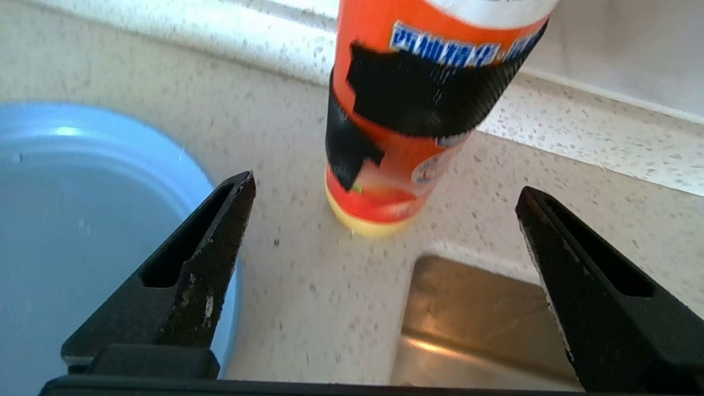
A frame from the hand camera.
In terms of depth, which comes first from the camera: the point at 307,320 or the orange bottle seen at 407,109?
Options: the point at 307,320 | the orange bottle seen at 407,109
the orange bottle seen at 407,109
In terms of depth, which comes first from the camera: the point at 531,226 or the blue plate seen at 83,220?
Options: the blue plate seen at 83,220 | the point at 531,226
the point at 531,226
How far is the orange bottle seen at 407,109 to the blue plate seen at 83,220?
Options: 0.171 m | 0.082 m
0.171 m
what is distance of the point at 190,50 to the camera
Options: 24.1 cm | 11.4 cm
24.1 cm
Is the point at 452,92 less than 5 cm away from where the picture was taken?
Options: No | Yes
No
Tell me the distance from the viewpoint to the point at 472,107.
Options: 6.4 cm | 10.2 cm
10.2 cm
